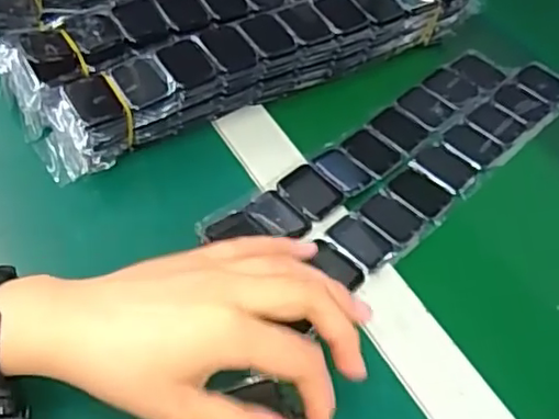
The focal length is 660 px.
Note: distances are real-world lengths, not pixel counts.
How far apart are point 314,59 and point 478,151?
0.134 meters

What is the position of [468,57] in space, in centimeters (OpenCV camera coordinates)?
(15.1, -12.4, 56.2)

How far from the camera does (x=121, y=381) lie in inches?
11.41

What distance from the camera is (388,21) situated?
19.72 inches

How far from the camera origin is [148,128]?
43.2 centimetres

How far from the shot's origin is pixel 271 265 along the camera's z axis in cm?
32.7

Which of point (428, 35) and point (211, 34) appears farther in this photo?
point (428, 35)

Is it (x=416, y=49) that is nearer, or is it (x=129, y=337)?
(x=129, y=337)

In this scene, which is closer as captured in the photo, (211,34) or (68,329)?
(68,329)

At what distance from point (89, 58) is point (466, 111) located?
0.283 metres

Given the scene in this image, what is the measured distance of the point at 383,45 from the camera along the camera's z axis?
0.520m

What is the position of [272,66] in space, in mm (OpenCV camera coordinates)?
(-5, -99, 459)

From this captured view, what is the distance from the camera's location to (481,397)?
1.269 feet

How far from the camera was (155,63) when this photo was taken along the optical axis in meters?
0.430

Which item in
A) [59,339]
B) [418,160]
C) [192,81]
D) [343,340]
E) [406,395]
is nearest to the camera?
[59,339]

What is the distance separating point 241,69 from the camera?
44.1 centimetres

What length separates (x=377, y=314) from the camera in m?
0.399

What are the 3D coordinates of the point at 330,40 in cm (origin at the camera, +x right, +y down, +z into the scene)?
(3.5, -12.1, 47.7)

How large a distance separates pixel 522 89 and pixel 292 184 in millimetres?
218

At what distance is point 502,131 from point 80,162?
30.6 cm

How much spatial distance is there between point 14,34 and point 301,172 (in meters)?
0.217

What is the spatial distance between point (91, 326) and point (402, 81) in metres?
0.336

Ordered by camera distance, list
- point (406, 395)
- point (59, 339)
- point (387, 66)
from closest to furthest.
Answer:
1. point (59, 339)
2. point (406, 395)
3. point (387, 66)
